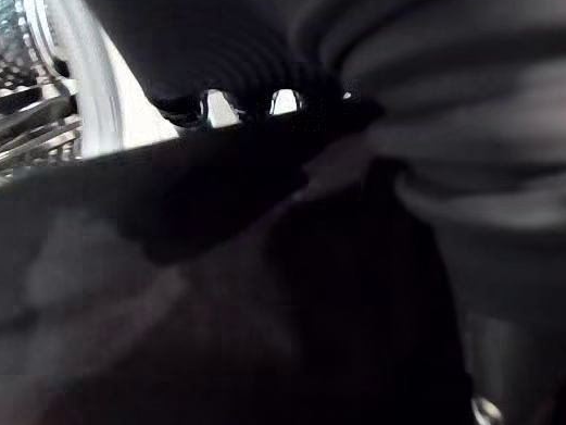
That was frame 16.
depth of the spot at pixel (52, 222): 3.4 in
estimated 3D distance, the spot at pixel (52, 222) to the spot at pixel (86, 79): 11.0 in
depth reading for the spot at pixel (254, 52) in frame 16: 2.9 in
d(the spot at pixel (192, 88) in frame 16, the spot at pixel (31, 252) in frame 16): 2.2 in
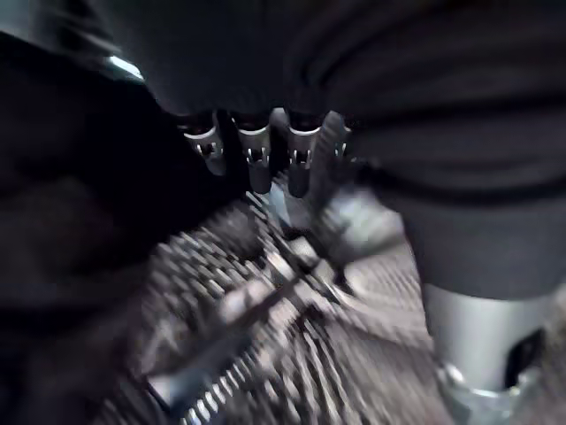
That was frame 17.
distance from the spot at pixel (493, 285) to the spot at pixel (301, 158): 3.8 in
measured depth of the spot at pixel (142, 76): 3.1 in
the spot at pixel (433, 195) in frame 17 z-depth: 2.6 in
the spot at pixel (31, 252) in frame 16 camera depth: 3.3 in
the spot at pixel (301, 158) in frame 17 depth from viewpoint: 5.5 in
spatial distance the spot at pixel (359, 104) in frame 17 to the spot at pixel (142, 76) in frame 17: 2.4 in
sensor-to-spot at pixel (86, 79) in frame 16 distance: 12.3 in
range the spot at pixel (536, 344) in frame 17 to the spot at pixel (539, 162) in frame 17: 2.3 in
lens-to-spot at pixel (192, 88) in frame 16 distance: 3.2 in
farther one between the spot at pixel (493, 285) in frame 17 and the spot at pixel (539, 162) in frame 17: the spot at pixel (493, 285) in frame 17
